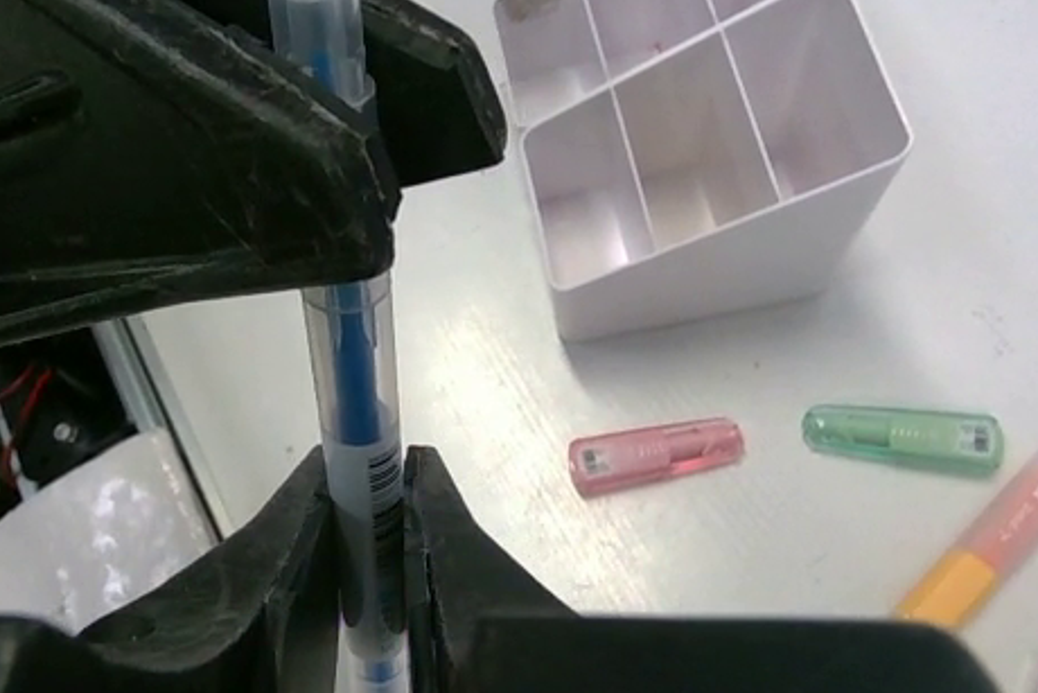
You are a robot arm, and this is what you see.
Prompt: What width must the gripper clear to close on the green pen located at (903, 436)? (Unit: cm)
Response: 2.7

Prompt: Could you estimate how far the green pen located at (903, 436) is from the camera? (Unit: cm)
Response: 41.4

